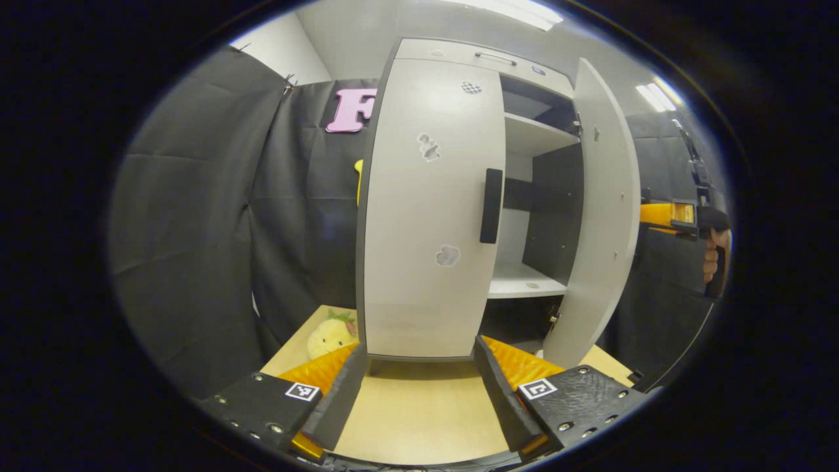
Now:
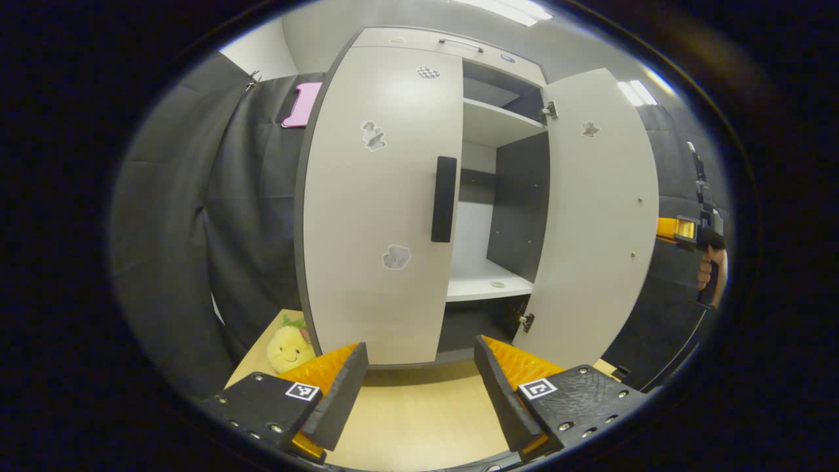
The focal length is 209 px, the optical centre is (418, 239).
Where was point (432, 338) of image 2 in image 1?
[471, 333]
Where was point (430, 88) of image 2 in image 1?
[475, 103]
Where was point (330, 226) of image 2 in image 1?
[391, 227]
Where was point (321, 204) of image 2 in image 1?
[383, 207]
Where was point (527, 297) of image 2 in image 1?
[559, 298]
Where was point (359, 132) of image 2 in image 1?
[416, 143]
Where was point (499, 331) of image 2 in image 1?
[533, 329]
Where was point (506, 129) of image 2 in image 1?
[542, 140]
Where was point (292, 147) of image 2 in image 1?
[338, 152]
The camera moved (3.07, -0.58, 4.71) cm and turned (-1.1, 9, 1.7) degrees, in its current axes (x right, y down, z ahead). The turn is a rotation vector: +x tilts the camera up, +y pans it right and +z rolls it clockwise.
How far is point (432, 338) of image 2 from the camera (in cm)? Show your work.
Same point in image 1: (471, 333)
Lens distortion: too large to triangulate
Depth by eye ≈ 39.7 cm
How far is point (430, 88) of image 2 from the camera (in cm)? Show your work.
Same point in image 1: (475, 103)
Lens distortion: too large to triangulate
Depth by eye ≈ 28.0 cm
